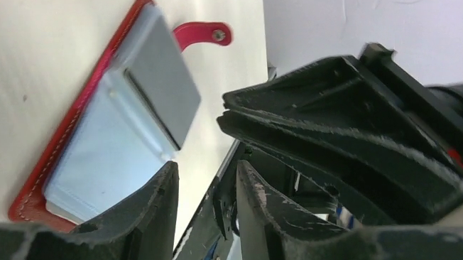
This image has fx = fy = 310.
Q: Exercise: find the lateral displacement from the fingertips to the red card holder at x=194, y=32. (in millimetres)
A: Left: 11 millimetres
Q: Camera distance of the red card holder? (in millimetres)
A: 247 millimetres
